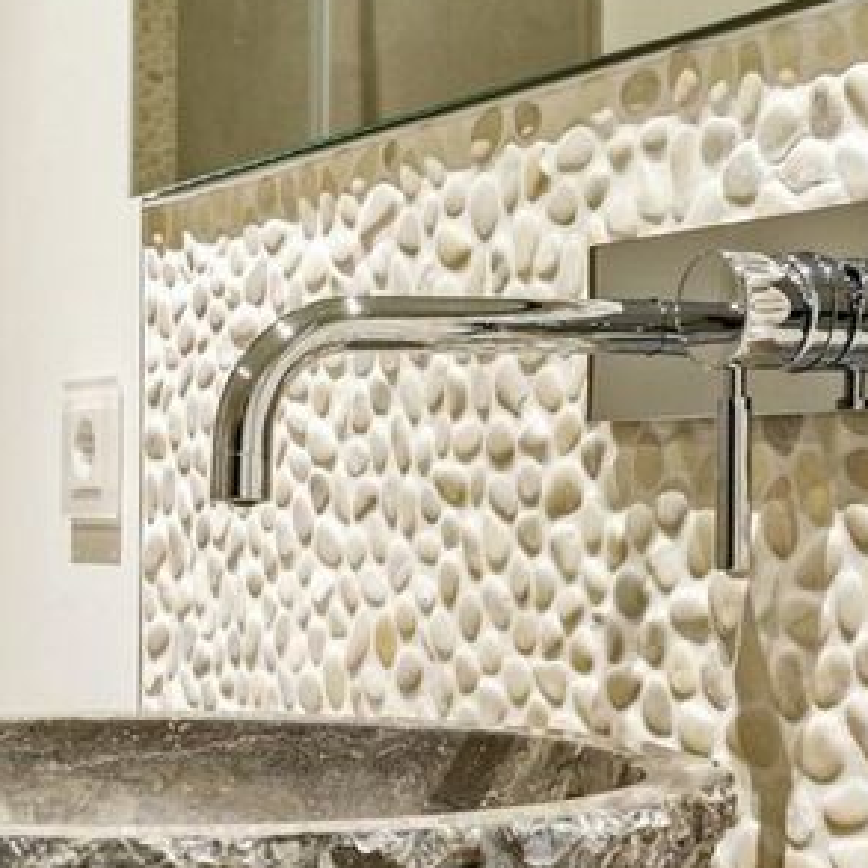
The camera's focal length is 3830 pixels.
The curved faucet spout is at a depth of 144 centimetres.
The faucet wall plate is at a depth of 150 centimetres.
The chrome faucet handle is at a depth of 141 centimetres.
